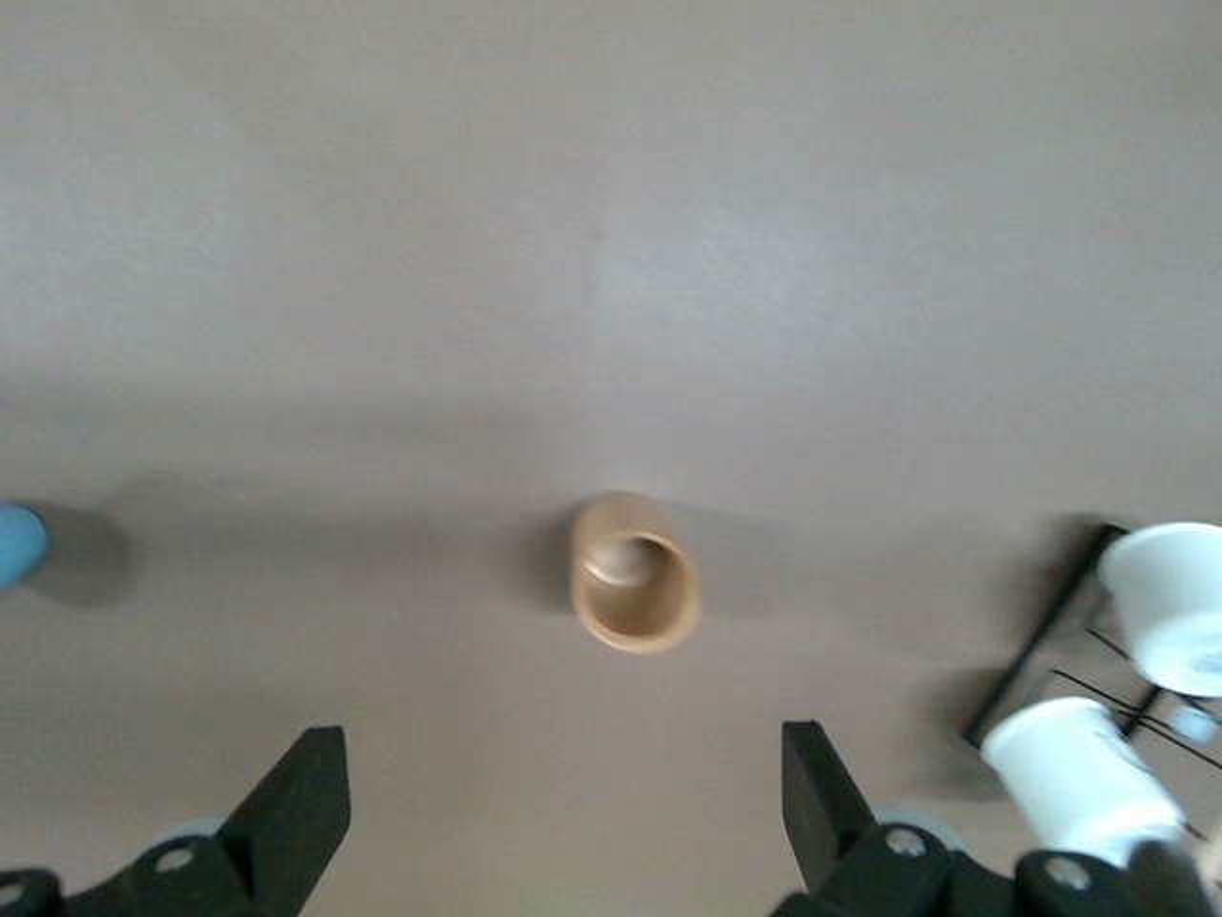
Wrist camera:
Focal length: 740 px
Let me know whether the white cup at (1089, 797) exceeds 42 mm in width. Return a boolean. True
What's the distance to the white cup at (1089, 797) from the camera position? Its depth is about 488 mm.
